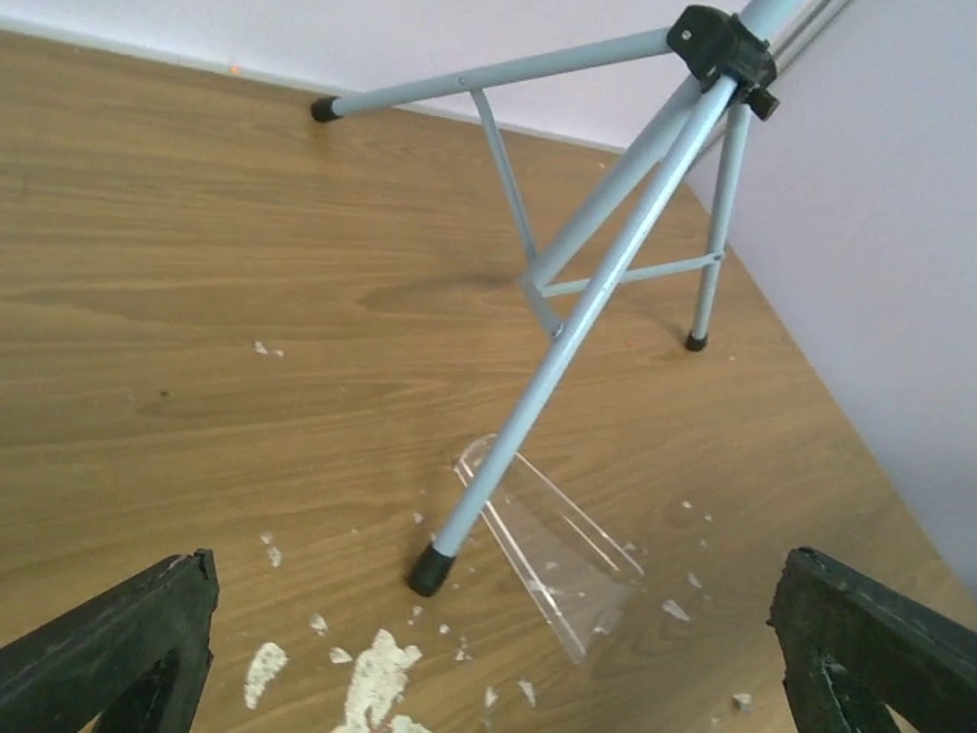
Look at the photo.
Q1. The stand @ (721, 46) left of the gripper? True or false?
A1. false

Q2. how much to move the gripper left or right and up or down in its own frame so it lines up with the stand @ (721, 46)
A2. right 11.7 centimetres, up 9.1 centimetres

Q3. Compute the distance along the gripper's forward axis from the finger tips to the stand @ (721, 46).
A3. 26.7 centimetres

